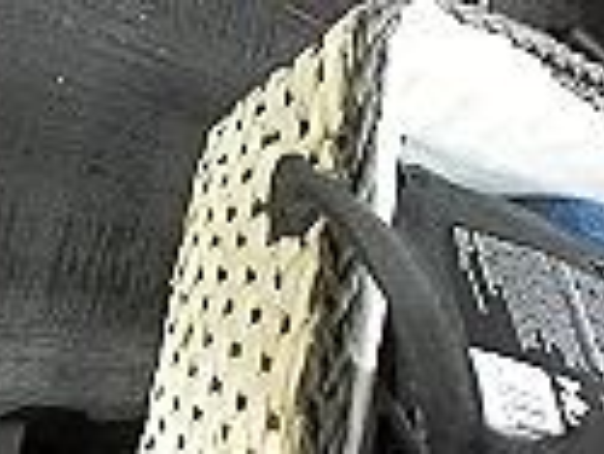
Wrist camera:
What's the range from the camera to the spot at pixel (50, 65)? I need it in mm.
240 mm.

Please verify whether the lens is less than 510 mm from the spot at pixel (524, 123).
Yes.

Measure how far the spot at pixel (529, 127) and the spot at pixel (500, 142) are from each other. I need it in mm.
16 mm.

